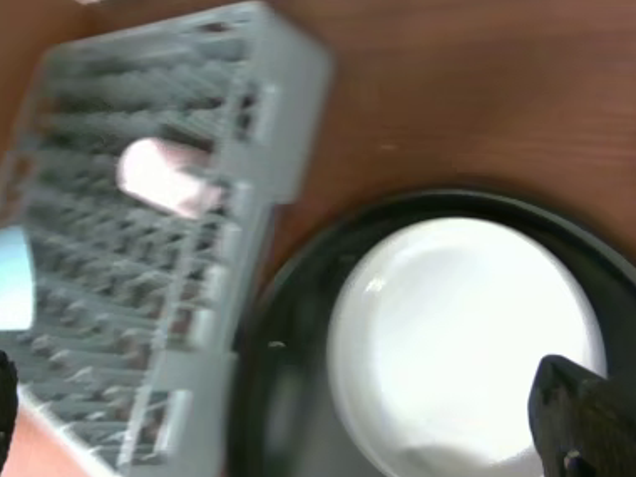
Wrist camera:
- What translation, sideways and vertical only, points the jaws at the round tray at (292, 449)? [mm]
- Right: 17 mm; down: 317 mm.
